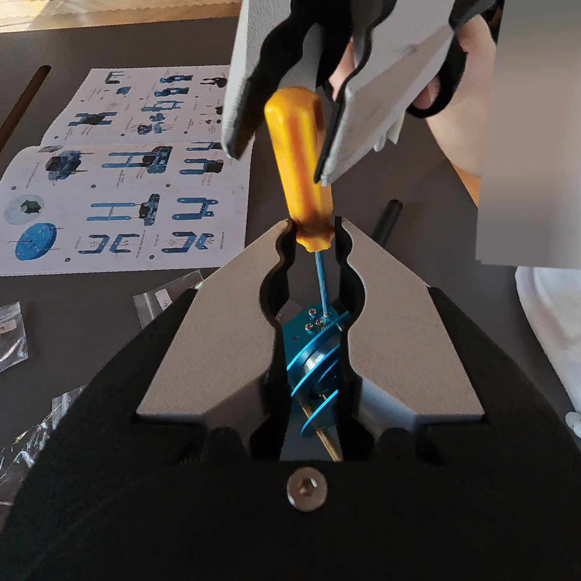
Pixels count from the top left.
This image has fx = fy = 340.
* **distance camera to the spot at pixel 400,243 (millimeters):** 346
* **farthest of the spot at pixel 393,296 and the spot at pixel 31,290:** spot at pixel 31,290
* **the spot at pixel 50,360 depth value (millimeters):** 313
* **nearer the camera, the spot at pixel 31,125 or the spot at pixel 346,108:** spot at pixel 346,108
